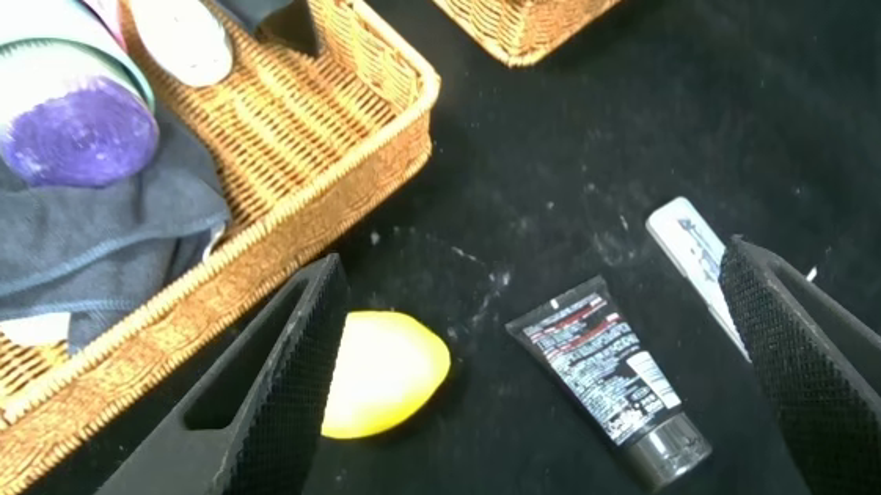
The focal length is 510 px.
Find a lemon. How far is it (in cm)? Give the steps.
Location: (393, 363)
Edges: (377, 433), (403, 315)
Apparent size = sqrt((403 - 377)^2 + (433 - 315)^2) = 121 px
Physical size ≈ 6.2 cm
Depth = focal length * physical size / apparent size = 510 * 6.2 / 121 = 26.1 cm
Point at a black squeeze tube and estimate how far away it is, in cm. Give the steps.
Location: (573, 332)
Edges: (553, 300), (669, 483)
Apparent size = sqrt((669 - 553)^2 + (483 - 300)^2) = 217 px
Physical size ≈ 12.9 cm
Depth = focal length * physical size / apparent size = 510 * 12.9 / 217 = 30.3 cm
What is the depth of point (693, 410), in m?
0.330
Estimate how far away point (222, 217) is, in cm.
28.5
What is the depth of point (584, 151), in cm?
38.9
